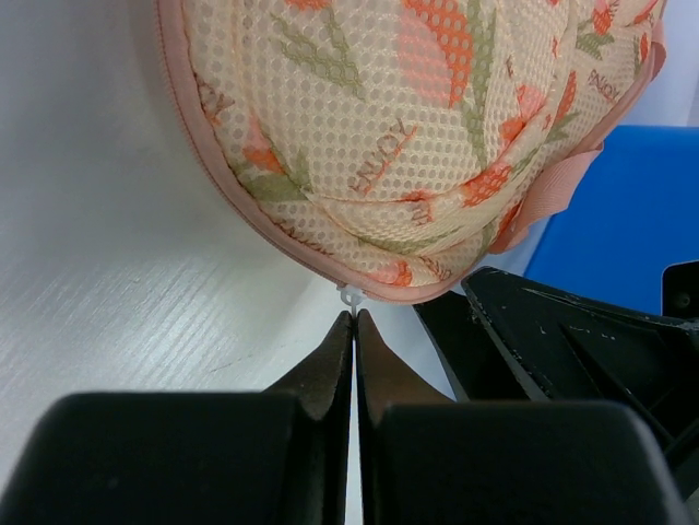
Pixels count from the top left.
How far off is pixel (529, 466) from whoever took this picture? 0.029 metres
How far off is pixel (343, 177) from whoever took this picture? 0.119 metres
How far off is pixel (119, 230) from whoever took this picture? 0.129 metres
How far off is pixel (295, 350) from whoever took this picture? 0.206 metres
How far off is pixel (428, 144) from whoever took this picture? 0.126 metres
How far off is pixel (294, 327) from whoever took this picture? 0.200 metres
